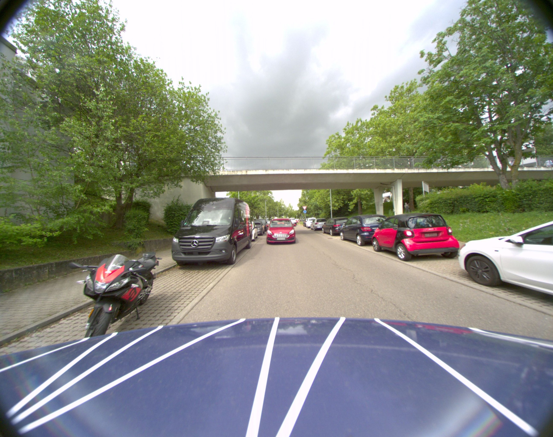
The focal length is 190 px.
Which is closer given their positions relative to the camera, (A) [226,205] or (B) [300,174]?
(A) [226,205]

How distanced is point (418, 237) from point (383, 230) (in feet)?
5.74

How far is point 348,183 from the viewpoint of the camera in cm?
1922

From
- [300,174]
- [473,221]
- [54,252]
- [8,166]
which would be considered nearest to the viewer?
[8,166]

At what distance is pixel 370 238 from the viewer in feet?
31.3

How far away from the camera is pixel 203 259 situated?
6.00m

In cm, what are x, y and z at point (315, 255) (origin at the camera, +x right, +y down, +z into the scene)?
(177, 159, 898)

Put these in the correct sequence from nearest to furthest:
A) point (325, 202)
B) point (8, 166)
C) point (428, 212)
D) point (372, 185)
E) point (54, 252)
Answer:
1. point (8, 166)
2. point (54, 252)
3. point (428, 212)
4. point (372, 185)
5. point (325, 202)

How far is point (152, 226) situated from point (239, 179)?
761 cm

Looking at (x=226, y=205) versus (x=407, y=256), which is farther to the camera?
(x=226, y=205)

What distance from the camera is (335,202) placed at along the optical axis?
33555mm

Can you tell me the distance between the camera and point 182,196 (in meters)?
16.1

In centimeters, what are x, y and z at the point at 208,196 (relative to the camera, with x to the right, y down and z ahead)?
(-655, -231, 1842)

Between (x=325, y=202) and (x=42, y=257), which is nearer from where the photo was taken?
(x=42, y=257)

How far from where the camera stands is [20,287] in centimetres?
469

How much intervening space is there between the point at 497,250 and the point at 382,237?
3.86 metres

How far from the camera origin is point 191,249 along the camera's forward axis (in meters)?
5.96

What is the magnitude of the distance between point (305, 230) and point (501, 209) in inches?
682

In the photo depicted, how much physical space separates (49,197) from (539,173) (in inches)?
1461

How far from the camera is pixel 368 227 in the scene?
31.6ft

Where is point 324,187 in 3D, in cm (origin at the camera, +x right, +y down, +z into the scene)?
(514, -366, 2121)

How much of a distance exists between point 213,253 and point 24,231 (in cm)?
580

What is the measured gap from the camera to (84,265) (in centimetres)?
638
